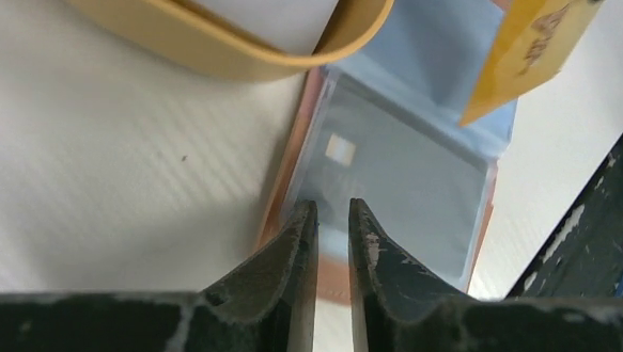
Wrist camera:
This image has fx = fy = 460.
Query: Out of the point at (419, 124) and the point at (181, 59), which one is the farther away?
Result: The point at (419, 124).
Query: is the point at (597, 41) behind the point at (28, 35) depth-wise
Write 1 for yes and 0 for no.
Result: 1
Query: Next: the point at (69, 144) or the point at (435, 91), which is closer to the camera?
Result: The point at (69, 144).
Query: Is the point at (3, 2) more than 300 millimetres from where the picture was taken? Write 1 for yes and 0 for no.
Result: 0
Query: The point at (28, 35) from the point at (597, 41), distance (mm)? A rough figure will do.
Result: 290 millimetres.
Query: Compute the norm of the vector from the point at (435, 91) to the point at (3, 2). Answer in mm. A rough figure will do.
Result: 147 millimetres.
